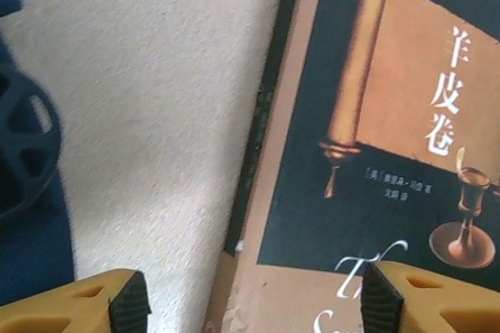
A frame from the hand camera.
What would it take, sideways and vertically, for the arm to point at the book at pixel x=406, y=121, in cm?
Answer:
Right by 5.5 centimetres / up by 0.3 centimetres.
How far away from the viewer does the book at pixel x=406, y=121 sit, in cm?
Answer:
16.0 centimetres.
